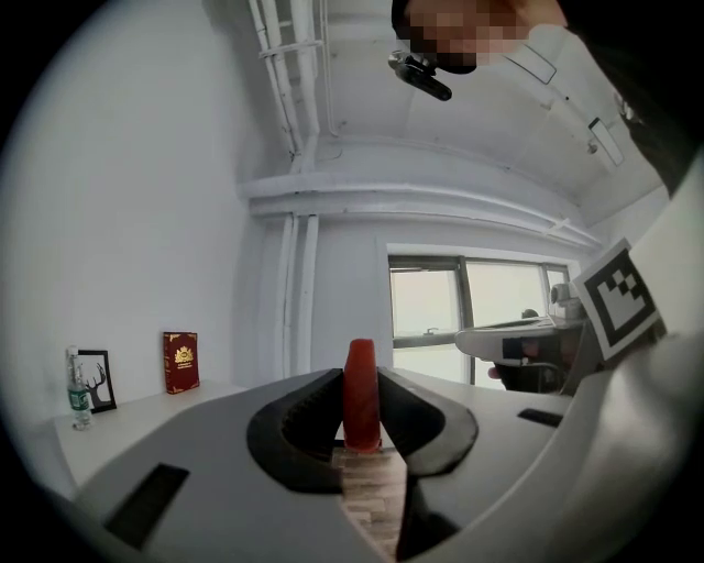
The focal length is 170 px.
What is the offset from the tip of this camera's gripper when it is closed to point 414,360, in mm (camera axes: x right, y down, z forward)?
(576, 724, 1411)

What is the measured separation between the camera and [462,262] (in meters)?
1.674

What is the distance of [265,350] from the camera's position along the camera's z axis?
1.241 meters

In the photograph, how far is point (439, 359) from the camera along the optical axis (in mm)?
1521

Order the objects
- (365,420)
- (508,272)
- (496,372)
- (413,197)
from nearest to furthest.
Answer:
(365,420) < (496,372) < (413,197) < (508,272)

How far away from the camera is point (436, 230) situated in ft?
4.913

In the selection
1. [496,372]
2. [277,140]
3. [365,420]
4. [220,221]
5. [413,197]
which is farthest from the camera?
[277,140]

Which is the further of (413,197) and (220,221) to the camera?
(413,197)

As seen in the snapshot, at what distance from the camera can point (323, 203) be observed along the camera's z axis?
47.08 inches

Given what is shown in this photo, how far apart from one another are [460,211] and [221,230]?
1811 millimetres

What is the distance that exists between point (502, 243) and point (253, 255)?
8.350ft

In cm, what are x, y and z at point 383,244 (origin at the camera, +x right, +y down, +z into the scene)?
(24.7, -34.1, 145.1)

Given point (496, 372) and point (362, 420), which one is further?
point (496, 372)

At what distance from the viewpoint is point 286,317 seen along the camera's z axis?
1.099 metres

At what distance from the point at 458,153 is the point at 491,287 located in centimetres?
178.3

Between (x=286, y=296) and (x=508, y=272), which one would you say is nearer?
(x=286, y=296)

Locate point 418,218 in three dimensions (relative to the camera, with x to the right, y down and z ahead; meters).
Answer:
(0.597, -0.614, 1.464)

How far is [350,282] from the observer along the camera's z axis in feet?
4.478

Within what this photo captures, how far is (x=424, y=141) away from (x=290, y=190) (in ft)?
6.059

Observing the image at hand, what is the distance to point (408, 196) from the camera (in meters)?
1.191

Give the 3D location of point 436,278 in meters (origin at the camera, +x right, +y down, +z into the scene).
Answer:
(0.887, -0.043, 1.725)

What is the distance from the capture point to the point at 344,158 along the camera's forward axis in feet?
5.068

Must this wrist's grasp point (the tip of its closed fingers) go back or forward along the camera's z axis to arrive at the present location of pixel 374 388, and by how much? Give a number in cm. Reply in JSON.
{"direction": "back", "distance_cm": 2.1}

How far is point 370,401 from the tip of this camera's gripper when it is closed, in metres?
0.031

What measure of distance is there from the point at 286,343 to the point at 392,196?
4.398 ft

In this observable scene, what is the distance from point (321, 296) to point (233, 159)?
1.251m

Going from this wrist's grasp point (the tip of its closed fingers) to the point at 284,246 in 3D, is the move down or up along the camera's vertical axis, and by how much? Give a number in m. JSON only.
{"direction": "up", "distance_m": 0.333}
